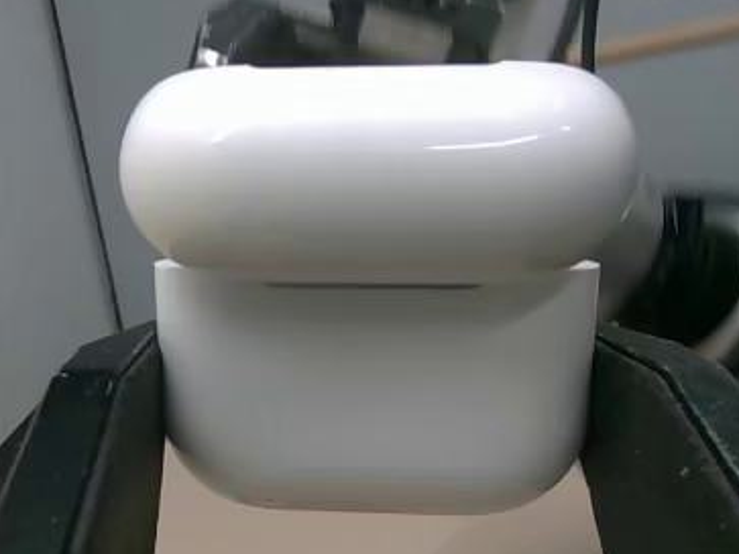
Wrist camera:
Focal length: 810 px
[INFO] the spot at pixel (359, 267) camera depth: 8 centimeters.
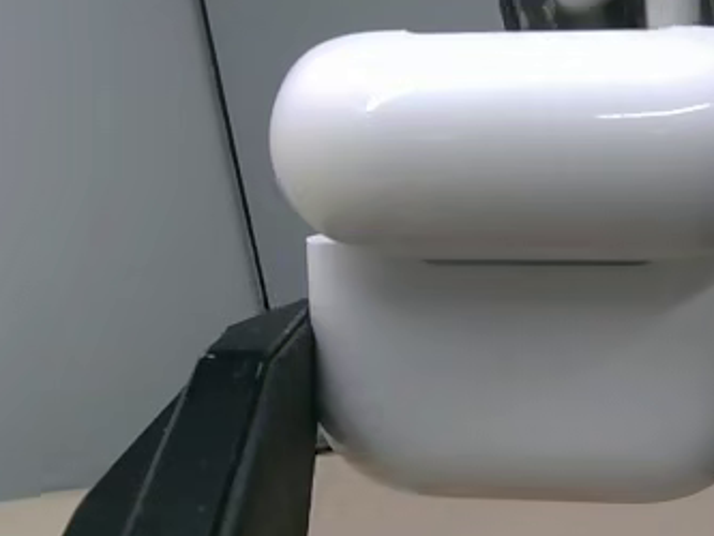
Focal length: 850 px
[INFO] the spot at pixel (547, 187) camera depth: 7 centimeters.
